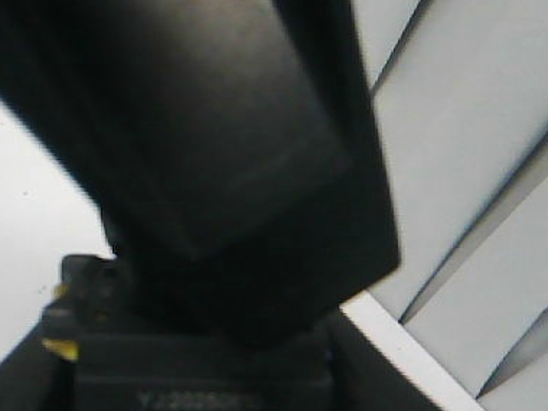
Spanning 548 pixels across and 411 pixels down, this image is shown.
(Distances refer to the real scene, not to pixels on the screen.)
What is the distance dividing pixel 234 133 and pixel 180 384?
0.128 feet

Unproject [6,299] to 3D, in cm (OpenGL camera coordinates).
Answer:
(-16.7, -5.9, -43.1)

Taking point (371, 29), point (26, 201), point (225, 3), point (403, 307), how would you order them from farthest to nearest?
point (403, 307) > point (371, 29) > point (26, 201) > point (225, 3)

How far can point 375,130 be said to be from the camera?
68 mm

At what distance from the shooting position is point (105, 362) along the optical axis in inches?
3.37

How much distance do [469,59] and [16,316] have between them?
338 millimetres

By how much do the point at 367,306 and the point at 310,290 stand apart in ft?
1.796

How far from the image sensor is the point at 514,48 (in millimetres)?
466

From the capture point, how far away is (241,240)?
0.066 metres

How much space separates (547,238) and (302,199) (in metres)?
0.464

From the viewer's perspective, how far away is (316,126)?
0.064m

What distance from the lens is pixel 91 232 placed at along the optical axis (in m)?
0.498

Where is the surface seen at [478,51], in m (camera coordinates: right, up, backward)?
(0.133, 0.101, -0.484)

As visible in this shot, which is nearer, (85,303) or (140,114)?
(140,114)

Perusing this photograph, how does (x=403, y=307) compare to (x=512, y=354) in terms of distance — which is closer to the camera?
(x=512, y=354)

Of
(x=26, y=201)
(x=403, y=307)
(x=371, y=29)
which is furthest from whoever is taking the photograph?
(x=403, y=307)

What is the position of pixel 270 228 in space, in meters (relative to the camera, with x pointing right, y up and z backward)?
(0.000, -0.002, -0.067)

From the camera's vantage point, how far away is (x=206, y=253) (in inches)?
2.56

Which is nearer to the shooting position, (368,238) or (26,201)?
(368,238)

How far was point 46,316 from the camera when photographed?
0.303 ft

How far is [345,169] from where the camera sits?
0.067 metres

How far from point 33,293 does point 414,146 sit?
0.960ft
